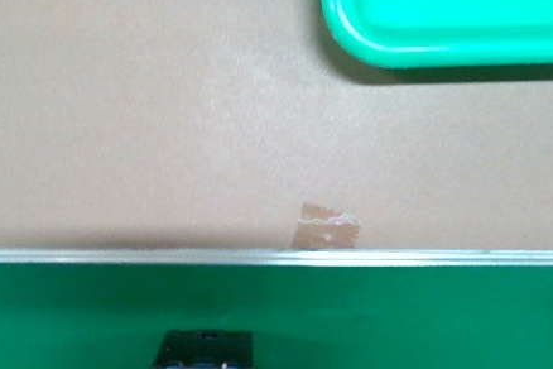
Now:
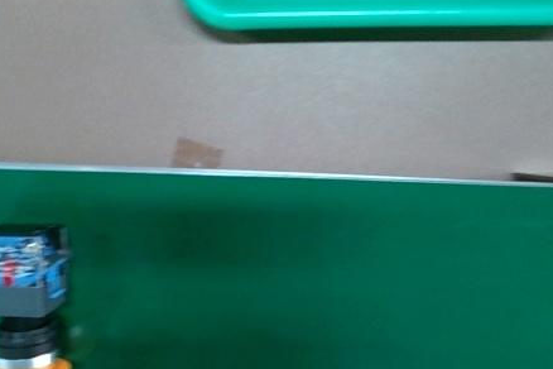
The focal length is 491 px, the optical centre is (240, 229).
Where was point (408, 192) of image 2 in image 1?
out of view
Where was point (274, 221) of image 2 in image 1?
[497, 322]
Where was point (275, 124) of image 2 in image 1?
[425, 183]
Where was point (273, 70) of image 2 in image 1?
[422, 117]
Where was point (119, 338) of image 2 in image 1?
out of view
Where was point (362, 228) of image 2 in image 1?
out of view
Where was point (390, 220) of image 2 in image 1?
out of view
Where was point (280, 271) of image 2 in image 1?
out of view
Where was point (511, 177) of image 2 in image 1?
out of view
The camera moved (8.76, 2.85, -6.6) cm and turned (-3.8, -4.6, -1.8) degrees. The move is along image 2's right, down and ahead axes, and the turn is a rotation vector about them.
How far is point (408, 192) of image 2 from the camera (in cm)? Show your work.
Match in image 1: out of view, so can't triangulate
Estimated depth: about 22.6 cm
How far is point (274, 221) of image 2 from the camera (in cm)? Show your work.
Match in image 1: (497, 322)
Lens distortion: small
With the camera's turn undone = (497, 322) rotated by (3.8, 4.6, 1.8) degrees = (544, 301)
Parallax in x = 544 - 274 = 270 px
Pixels from centre = 544 - 240 = 304 px
Depth = (focal length * move right - pixels from centre * move ahead) / parallax = (491 * 8.76 - 304 * (-6.6)) / 270 = (4301.16 - (-2006.4)) / 270 = 6307.56 / 270 = 23.4 cm
